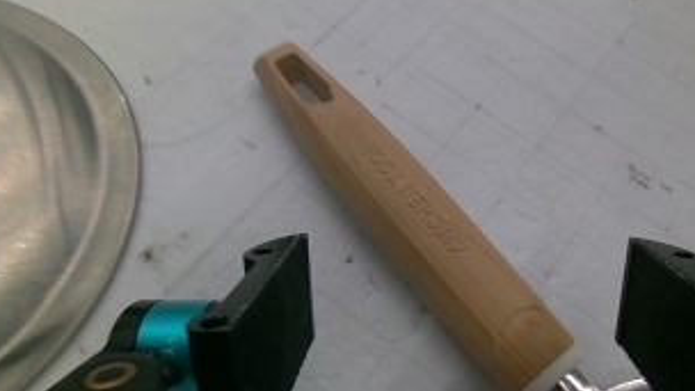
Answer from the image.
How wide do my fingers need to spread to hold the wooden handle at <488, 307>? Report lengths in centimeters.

2.2 cm

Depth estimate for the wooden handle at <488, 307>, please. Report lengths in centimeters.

11.5 cm

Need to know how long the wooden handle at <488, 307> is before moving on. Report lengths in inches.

4.7 in

